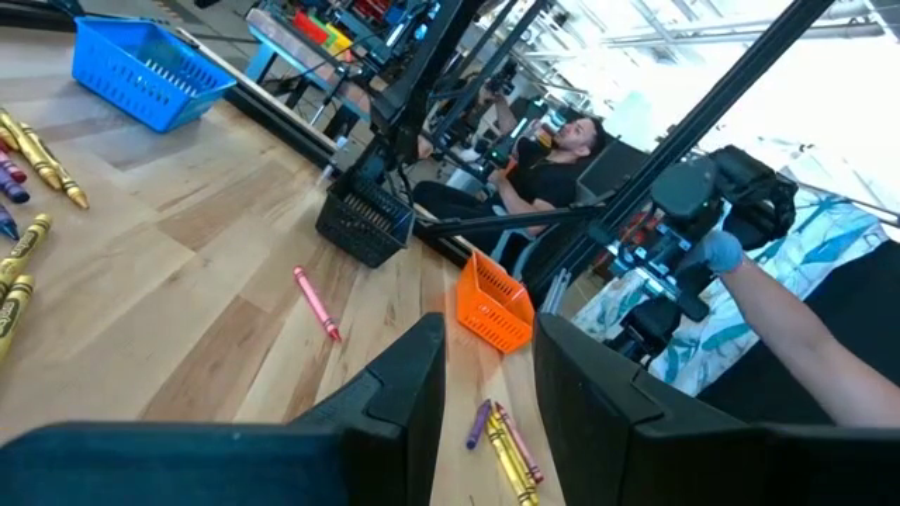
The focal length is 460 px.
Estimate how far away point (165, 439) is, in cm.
3.4
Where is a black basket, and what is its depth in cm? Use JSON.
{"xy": [363, 222], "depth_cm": 52.7}
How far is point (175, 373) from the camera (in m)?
0.272
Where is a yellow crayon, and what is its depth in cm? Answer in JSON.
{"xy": [14, 307], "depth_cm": 23.7}
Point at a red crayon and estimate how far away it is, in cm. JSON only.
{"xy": [326, 321], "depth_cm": 41.2}
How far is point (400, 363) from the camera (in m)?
0.075
